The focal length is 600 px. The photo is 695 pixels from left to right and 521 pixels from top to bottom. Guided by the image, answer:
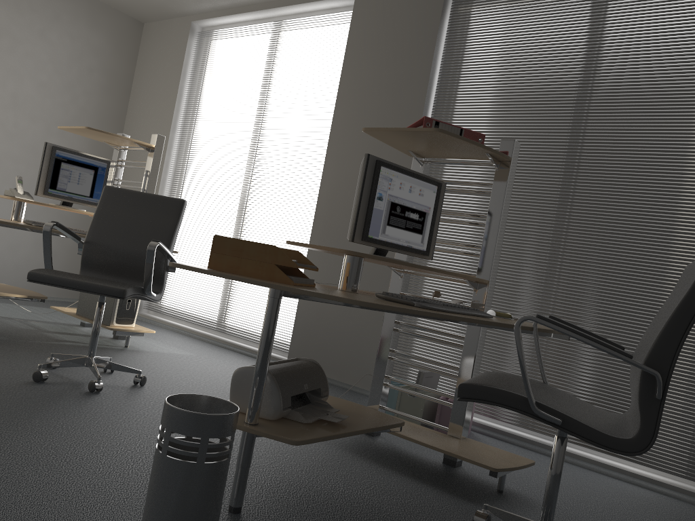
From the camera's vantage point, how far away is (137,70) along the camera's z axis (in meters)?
6.30

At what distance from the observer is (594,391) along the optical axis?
336 cm

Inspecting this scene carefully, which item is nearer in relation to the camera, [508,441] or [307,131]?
[508,441]

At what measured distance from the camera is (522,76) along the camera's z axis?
3.84 m

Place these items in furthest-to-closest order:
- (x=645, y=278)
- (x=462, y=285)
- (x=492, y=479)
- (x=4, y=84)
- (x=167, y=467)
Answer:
(x=4, y=84)
(x=462, y=285)
(x=645, y=278)
(x=492, y=479)
(x=167, y=467)

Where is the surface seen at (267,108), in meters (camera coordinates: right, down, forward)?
(-0.71, -1.35, 5.35)

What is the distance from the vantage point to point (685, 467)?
10.0 feet

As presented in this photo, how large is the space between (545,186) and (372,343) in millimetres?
1541

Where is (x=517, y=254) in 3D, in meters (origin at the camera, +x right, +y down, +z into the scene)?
(1.05, -0.04, 3.72)

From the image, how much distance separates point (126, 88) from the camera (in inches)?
247

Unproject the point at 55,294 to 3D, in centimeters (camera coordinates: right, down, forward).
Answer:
(-290, 33, 597)

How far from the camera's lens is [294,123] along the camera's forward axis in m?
5.00

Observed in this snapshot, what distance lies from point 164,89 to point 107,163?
5.92ft

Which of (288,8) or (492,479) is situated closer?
(492,479)

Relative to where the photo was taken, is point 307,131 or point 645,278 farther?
point 307,131

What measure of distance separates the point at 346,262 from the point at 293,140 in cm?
301

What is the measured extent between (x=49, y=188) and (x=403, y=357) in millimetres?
2715

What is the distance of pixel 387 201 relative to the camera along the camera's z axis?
2593 millimetres

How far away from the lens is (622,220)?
133 inches

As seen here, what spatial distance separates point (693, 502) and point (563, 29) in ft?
9.03

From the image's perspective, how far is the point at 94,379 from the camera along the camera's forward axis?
3194mm

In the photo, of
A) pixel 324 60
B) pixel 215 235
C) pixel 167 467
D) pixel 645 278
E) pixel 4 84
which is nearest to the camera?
pixel 167 467

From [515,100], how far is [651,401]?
264 centimetres
